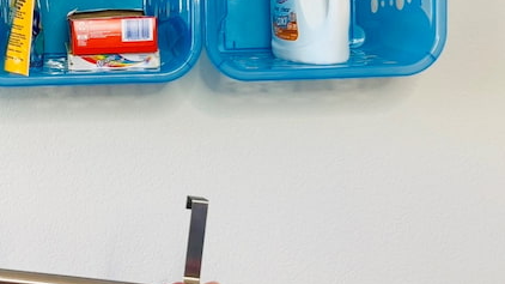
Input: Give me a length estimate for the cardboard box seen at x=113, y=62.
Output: ~0.10 m
